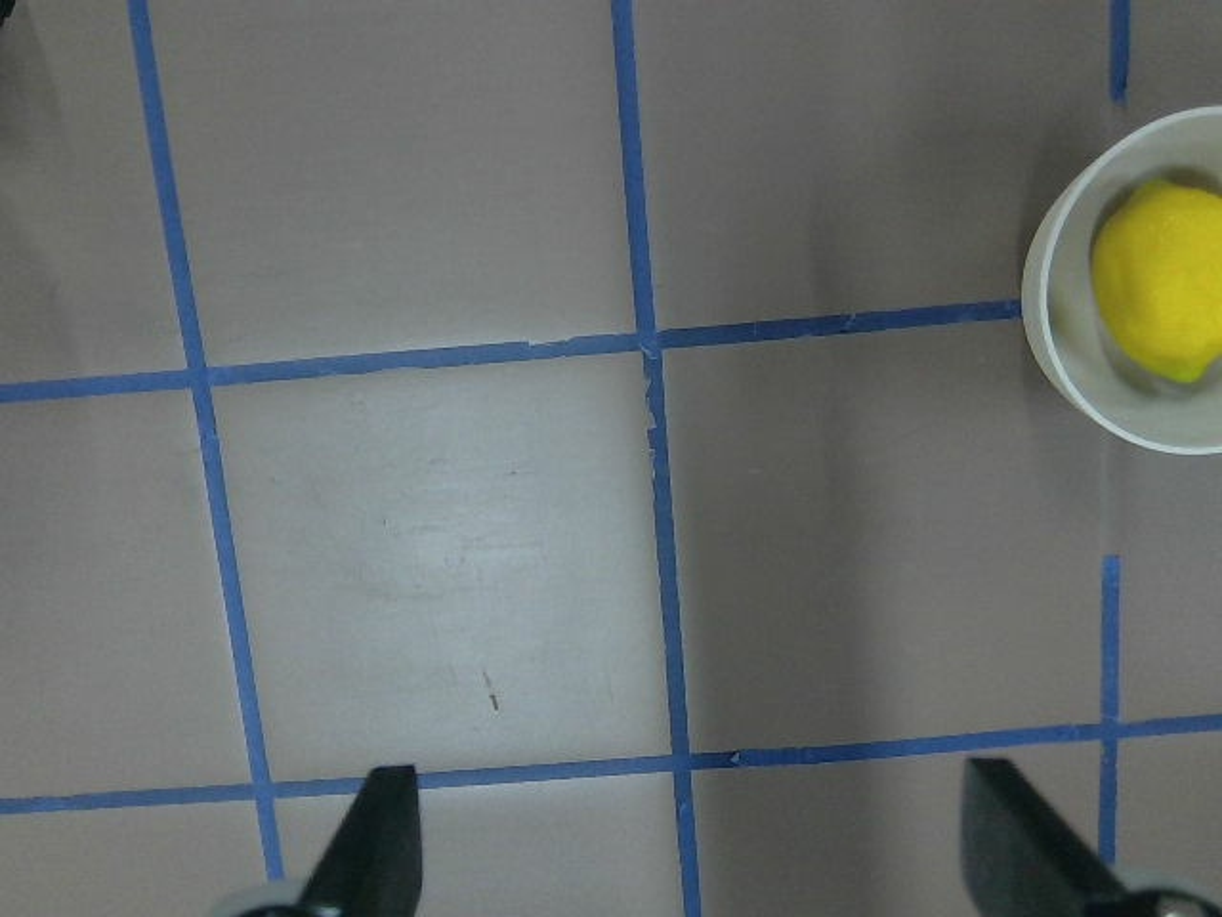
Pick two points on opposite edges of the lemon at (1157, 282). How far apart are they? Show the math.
Actual size ≈ 9.0 cm
Edges: (1157, 180), (1157, 373)
Size in pixels = 373 - 180 = 193 px
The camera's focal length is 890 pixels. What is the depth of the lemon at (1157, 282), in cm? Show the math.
Distance from the camera = focal length * actual size / size in pixels = 890 * 9.0 / 193 = 41.5 cm
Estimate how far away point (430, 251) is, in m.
0.46
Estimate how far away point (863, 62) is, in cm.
43.8
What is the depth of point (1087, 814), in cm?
50.5
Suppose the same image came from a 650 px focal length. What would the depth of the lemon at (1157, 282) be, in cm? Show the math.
Distance from the camera = focal length * actual size / size in pixels = 650 * 9.0 / 193 = 30.3 cm
